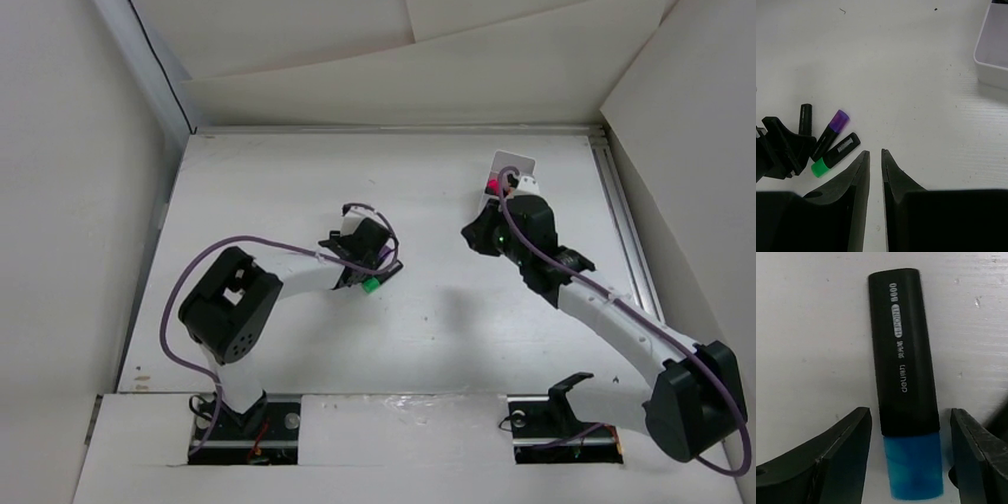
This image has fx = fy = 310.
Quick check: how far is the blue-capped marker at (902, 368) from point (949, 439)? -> Best guess: 4.5 centimeters.
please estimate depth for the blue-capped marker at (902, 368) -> Its depth is about 13.7 centimeters.
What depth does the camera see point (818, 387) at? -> The camera is 16.5 centimeters from point (818, 387).
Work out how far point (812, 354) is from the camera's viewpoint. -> 16.3 centimeters from the camera.
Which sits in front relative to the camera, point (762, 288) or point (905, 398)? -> point (905, 398)
